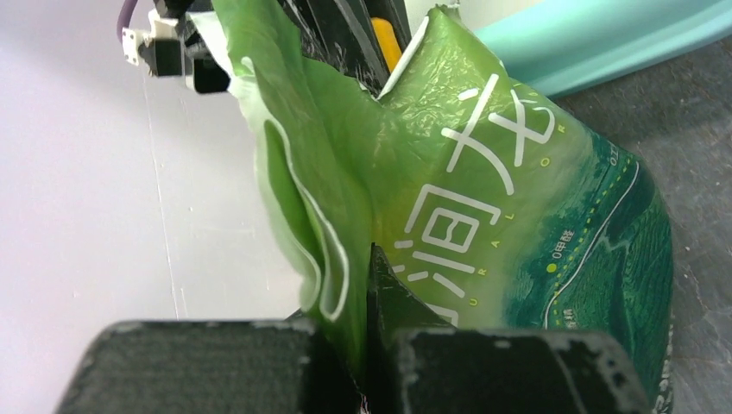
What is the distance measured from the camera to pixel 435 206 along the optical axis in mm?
147

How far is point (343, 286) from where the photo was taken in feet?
0.28

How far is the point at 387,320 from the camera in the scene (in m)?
0.08

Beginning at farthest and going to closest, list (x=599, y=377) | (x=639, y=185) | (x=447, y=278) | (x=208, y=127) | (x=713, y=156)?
(x=208, y=127) → (x=713, y=156) → (x=639, y=185) → (x=447, y=278) → (x=599, y=377)

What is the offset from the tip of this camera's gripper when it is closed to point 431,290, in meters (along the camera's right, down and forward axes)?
(0.026, 0.015, 0.003)

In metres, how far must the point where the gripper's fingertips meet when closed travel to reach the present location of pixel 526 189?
0.07

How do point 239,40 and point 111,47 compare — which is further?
point 111,47

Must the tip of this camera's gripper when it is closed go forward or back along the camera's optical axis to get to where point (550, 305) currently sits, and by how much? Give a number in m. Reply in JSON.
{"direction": "forward", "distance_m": 0.023}

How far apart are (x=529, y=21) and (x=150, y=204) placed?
1.749 ft

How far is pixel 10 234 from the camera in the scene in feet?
1.46

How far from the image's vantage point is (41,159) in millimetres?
477

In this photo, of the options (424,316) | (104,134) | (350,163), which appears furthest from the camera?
(104,134)

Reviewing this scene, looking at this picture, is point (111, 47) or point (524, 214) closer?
point (524, 214)

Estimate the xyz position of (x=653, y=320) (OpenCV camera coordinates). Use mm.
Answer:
(151, 61, 198)

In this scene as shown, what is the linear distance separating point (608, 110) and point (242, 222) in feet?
1.68

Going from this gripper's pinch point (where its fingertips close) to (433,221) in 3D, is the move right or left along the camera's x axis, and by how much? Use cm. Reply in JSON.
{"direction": "right", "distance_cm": 2.6}

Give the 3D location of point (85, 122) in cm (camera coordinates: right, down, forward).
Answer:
(-39.9, -11.8, 51.2)

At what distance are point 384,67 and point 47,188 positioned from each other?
0.52m

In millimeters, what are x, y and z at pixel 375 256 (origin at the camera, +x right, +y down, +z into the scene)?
(1, 17, 131)

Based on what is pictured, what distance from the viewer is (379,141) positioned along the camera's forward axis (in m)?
0.14

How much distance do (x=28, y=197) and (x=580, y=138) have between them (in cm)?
60.0

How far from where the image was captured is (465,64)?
0.14m

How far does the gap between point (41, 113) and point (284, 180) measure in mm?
595

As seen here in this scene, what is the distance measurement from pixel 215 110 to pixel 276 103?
602 millimetres

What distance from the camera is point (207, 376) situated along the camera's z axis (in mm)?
31

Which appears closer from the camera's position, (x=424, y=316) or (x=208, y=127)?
(x=424, y=316)

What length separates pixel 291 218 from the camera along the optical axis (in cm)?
8.0
